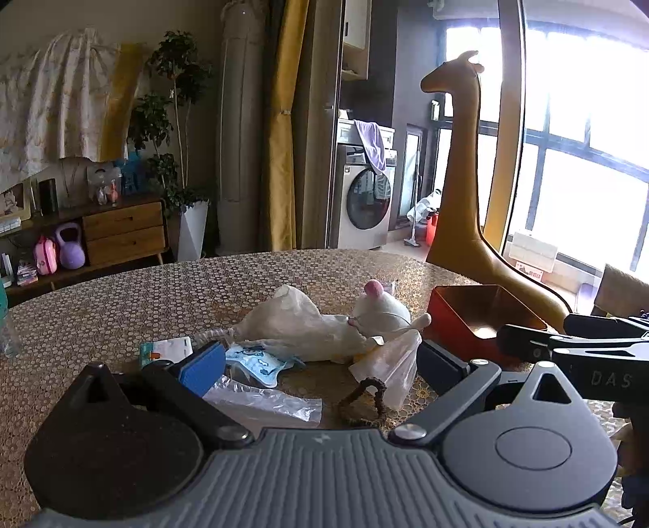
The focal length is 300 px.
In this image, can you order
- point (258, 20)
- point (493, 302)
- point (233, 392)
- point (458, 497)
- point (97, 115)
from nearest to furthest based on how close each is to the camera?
1. point (458, 497)
2. point (233, 392)
3. point (493, 302)
4. point (97, 115)
5. point (258, 20)

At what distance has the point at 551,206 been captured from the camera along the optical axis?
1.92 metres

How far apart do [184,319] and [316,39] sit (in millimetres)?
1667

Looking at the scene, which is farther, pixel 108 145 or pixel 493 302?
pixel 108 145

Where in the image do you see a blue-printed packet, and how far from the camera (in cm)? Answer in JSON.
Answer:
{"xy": [255, 361], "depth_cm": 37.6}

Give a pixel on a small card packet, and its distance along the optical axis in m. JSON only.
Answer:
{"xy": [166, 349], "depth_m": 0.385}

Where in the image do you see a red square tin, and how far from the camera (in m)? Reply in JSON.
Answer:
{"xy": [478, 321], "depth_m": 0.554}

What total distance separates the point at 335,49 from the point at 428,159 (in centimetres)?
154.0

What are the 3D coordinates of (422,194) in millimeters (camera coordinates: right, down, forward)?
(962, -713, 2735)

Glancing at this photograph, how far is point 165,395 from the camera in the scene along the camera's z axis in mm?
70

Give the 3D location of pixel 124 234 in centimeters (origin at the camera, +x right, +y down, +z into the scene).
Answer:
(-107.9, -18.8, 140.4)

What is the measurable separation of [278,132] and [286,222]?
54.0 centimetres

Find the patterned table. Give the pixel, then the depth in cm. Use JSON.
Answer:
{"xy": [142, 292], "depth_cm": 56.7}

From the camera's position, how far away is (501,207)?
40.32 inches

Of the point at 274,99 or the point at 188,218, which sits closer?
the point at 274,99

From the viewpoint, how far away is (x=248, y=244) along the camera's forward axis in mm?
1904

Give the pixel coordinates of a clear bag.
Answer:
[389, 365]

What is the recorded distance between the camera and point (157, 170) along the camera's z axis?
1.53 meters

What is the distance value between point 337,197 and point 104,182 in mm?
1454

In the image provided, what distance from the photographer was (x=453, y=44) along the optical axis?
6.824 ft

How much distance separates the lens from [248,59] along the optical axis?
1421 mm

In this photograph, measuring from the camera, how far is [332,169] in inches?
67.38
